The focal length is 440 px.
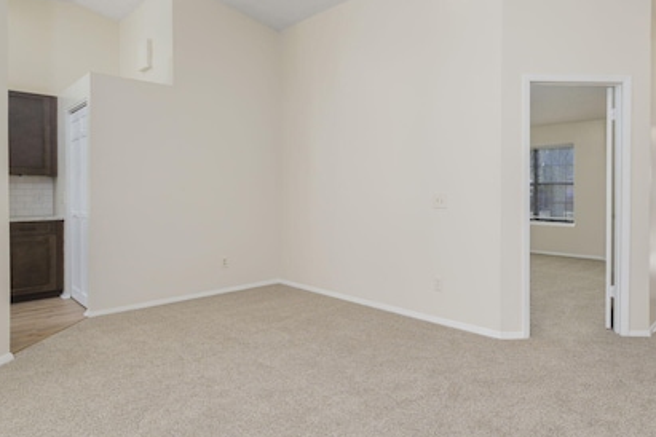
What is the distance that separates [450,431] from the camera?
213cm

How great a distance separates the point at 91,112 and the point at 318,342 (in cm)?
307

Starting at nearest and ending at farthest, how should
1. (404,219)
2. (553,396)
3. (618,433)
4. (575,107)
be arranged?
(618,433), (553,396), (404,219), (575,107)

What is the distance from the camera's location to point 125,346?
143 inches

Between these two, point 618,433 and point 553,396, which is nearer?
point 618,433

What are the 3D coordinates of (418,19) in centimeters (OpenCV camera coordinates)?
(85, -184, 382)

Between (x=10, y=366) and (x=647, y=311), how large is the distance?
15.2 feet

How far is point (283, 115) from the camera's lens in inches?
223

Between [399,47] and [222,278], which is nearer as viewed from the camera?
[399,47]

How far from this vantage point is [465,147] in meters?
3.52

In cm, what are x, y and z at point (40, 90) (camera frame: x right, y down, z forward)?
(-332, -154, 558)

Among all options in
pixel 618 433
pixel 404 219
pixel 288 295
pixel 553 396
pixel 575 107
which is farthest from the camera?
pixel 575 107

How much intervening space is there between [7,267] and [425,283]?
3.14m

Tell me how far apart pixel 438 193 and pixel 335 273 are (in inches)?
65.4

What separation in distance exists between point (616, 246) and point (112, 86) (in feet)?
15.8

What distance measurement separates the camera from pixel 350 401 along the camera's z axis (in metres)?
2.51

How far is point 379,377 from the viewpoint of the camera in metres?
2.81

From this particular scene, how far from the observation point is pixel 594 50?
3072mm

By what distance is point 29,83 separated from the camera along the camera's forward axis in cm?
553

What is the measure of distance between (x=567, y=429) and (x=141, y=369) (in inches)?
103

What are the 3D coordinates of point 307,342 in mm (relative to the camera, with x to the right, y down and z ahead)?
(-129, 947, 3525)

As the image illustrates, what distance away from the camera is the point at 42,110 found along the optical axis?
214 inches

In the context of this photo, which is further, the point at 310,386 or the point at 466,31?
the point at 466,31
